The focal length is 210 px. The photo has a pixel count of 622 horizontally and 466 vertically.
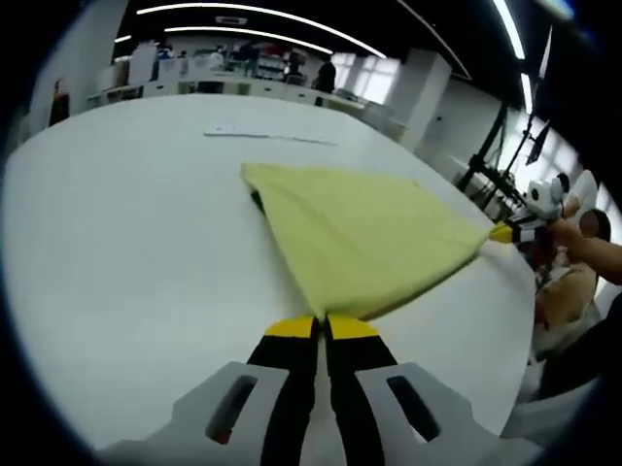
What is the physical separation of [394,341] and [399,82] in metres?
4.963

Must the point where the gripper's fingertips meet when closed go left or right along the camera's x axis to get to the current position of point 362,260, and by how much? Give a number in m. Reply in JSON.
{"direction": "right", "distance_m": 0.039}

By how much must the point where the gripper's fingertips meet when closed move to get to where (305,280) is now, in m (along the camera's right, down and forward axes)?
(-0.007, -0.014, 0.017)

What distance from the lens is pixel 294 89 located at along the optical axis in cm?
195.2

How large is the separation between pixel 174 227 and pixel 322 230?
13.3cm

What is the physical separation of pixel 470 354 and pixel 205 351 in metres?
0.223

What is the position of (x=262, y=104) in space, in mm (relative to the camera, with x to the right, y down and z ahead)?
(-204, -442, 627)

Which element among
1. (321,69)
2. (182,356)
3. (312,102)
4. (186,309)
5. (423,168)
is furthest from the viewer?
(321,69)

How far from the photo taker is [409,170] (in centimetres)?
50.6

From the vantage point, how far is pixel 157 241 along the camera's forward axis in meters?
0.129

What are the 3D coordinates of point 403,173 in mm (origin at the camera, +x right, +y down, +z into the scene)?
(206, -133, 465)

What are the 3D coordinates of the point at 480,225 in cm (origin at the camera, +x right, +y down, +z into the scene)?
(41.0, -0.4, 40.9)

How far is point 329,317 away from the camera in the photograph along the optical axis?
109 mm

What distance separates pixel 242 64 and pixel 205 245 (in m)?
5.921

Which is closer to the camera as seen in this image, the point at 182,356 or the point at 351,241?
the point at 182,356

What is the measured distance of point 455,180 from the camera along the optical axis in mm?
1800

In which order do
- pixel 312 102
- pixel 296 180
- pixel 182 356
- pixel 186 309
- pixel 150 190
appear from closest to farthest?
1. pixel 182 356
2. pixel 186 309
3. pixel 150 190
4. pixel 296 180
5. pixel 312 102

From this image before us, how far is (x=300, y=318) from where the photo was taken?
10.4 centimetres

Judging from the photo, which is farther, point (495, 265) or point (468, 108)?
point (468, 108)

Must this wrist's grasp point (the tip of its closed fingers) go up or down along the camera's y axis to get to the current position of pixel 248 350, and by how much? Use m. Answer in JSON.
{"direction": "down", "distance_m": 0.022}

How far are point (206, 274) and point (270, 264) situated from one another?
50 millimetres

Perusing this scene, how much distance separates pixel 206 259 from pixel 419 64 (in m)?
4.918

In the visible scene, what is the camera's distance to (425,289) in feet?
0.588

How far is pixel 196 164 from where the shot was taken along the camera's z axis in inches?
8.90

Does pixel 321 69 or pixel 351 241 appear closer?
pixel 351 241

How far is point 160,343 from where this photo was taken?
3.13 inches

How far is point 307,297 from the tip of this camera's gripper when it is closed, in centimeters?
0.9
